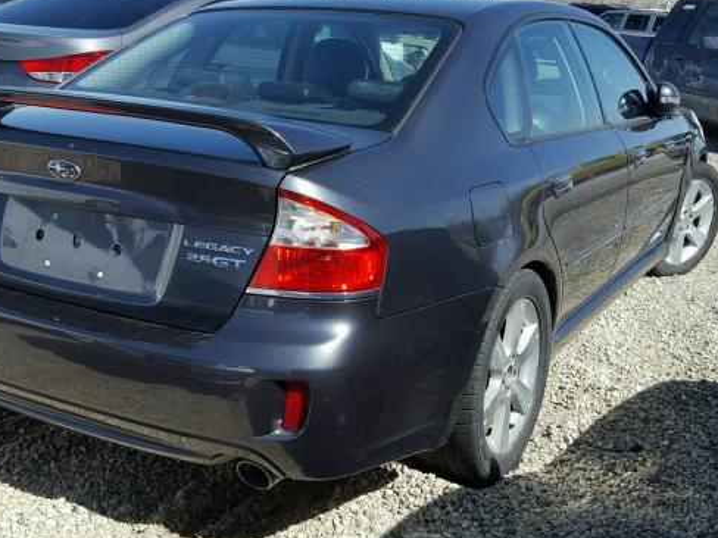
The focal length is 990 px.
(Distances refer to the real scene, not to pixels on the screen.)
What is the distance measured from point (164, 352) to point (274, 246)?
1.32ft

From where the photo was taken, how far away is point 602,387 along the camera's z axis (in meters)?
4.35

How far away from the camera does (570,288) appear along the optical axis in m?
3.83

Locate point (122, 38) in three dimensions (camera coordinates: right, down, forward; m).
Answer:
(-1.54, -1.50, 6.35)

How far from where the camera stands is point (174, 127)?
8.82 feet

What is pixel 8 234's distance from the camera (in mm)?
2876

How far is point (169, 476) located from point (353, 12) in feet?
5.90

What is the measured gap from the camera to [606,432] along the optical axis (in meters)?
3.90

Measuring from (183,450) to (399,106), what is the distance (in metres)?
1.21

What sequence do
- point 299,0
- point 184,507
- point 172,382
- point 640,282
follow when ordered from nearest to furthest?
point 172,382
point 184,507
point 299,0
point 640,282

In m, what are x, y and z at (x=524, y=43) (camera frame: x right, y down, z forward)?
(0.62, -0.84, 3.67)

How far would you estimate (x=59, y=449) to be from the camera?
346 cm

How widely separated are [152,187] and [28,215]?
0.48 meters

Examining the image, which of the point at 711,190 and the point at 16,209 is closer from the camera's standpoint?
the point at 16,209

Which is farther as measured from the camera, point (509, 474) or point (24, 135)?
point (509, 474)

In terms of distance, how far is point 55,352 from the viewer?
2.71 metres

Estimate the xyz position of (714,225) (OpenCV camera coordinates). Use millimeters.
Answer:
(2276, -279, 6383)

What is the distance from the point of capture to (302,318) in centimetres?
253

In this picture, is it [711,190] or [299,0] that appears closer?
[299,0]

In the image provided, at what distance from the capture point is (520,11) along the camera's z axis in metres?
3.71

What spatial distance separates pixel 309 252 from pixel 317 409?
16.1 inches

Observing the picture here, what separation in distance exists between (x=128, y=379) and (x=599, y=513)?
1606 mm

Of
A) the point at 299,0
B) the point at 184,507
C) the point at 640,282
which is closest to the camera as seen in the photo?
the point at 184,507
